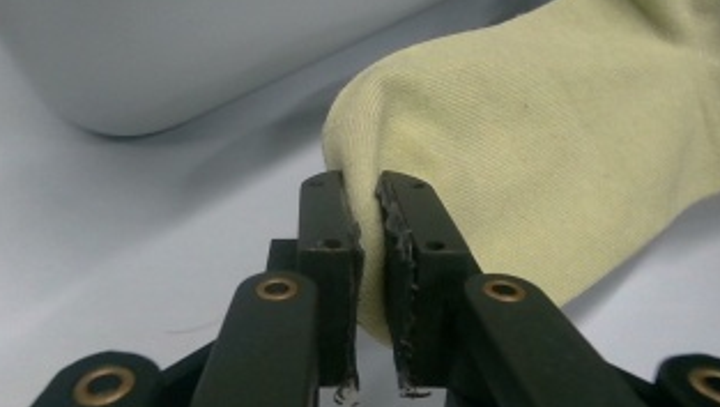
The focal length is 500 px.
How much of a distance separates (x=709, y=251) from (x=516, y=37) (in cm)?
10.6

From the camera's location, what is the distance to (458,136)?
0.412ft

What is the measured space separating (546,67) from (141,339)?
13.1cm

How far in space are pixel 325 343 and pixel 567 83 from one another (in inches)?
4.09

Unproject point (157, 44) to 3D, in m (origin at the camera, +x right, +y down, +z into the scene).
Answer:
(-0.051, -0.040, 0.125)

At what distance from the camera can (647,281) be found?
0.554 feet

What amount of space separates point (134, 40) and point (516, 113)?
0.098 meters

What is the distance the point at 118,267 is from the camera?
0.434ft

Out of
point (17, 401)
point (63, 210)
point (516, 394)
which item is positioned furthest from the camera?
point (63, 210)

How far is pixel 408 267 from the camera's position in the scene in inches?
3.28

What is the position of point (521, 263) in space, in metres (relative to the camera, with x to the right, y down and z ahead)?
(0.039, 0.015, 0.123)

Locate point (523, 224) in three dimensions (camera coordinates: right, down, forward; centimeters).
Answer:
(4.0, 0.5, 12.6)

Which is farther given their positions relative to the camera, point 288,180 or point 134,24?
point 288,180

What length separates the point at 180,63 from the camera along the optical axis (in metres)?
0.134

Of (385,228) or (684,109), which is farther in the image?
(684,109)

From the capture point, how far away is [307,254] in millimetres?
81

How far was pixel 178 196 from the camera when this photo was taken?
0.147 metres

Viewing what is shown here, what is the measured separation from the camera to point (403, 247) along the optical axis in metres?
0.087

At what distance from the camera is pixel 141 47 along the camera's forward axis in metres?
0.124

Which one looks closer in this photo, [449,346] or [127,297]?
[449,346]

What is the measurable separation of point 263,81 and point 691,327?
0.160 meters

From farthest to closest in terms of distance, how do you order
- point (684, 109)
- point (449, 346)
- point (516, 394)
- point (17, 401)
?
point (684, 109), point (17, 401), point (449, 346), point (516, 394)

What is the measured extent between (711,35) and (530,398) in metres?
0.165
